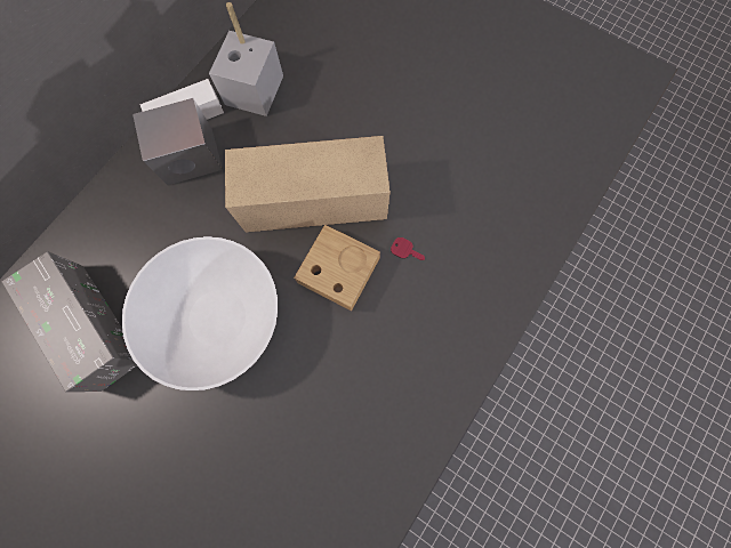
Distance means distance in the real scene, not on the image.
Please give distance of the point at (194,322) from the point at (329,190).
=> 23 cm
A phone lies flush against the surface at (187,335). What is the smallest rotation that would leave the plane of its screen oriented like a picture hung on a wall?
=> 78°
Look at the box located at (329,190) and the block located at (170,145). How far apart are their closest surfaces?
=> 4 cm
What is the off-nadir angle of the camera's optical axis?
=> 15°
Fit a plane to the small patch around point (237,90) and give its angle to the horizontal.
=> 90°
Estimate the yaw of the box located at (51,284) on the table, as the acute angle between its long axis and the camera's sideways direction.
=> 52°
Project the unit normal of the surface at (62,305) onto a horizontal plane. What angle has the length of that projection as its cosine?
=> 90°
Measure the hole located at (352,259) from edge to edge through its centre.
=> 3 cm
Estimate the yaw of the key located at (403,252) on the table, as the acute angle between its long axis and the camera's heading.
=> 61°
